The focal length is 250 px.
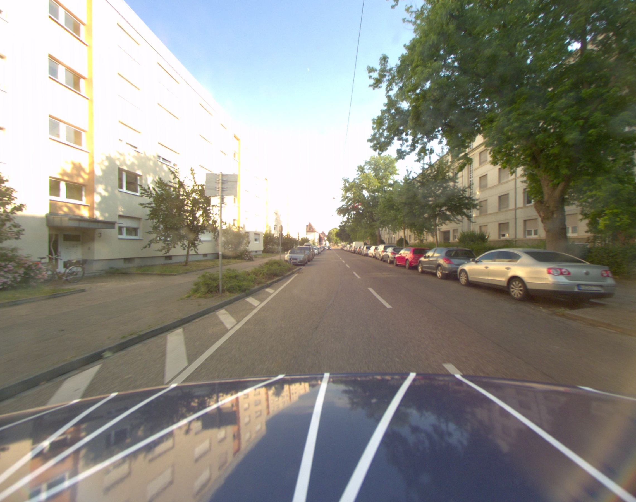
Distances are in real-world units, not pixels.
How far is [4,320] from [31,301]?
166cm

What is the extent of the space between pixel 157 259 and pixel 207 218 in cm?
572

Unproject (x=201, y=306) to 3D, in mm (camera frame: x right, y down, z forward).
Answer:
(-3184, 1534, 7135)

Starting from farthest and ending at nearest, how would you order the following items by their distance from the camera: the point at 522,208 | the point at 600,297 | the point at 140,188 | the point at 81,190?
1. the point at 522,208
2. the point at 140,188
3. the point at 81,190
4. the point at 600,297

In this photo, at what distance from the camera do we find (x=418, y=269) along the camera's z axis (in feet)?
47.1

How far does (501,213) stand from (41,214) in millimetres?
35049

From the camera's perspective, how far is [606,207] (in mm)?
9562

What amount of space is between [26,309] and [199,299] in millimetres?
4090

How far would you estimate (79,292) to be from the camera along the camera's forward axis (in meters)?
8.86

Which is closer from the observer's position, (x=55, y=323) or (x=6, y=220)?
(x=55, y=323)

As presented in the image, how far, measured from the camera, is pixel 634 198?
9479 millimetres

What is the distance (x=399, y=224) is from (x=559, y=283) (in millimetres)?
26475

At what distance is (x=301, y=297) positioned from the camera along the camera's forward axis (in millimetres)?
8582

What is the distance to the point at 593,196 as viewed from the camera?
30.6 ft

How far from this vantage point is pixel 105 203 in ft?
46.5

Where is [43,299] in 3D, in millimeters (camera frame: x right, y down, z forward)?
(-7884, 1387, 7667)

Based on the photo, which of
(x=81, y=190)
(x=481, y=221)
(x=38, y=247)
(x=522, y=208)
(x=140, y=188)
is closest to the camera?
(x=38, y=247)

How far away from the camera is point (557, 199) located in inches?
414

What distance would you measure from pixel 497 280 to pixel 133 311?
10118mm

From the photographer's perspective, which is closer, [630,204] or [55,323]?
[55,323]

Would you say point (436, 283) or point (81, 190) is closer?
point (436, 283)

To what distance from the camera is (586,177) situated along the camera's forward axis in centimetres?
947

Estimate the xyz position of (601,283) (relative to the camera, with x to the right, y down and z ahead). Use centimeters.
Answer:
(656, 75, 564)
